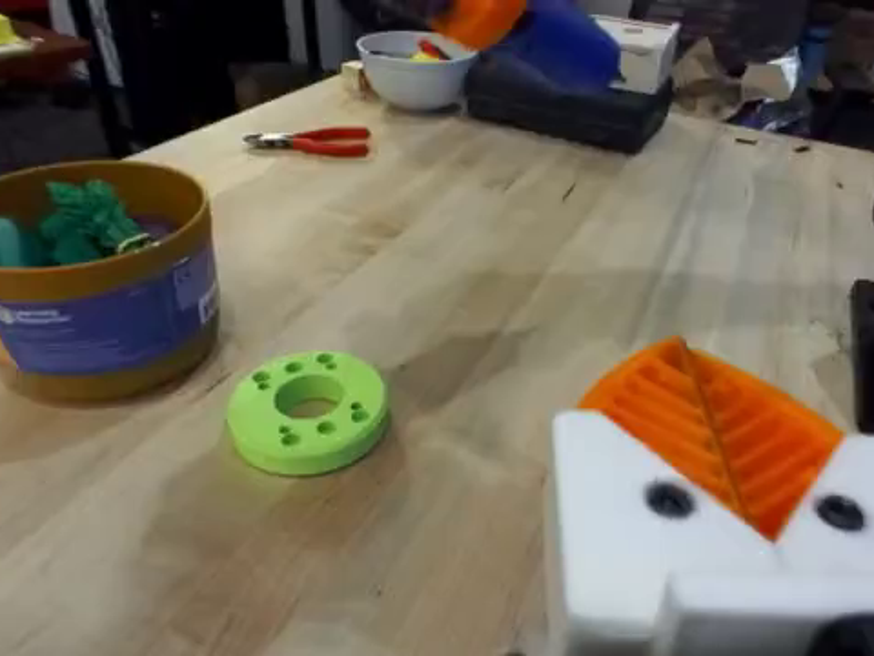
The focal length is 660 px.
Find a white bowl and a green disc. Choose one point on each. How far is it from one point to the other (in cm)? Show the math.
White bowl: at (419, 84), depth ≈ 80.3 cm
Green disc: at (310, 403), depth ≈ 40.0 cm
Difference in the image plane ≈ 34.4 cm
Depth difference = 80.3 - 40.0 = 40.3 cm
Total distance = √(difference in the image plane² + depth difference²) = √(34.4² + 40.3²) = 53.0 cm
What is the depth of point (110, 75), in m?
2.495
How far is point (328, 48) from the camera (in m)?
3.126
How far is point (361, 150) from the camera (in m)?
0.719
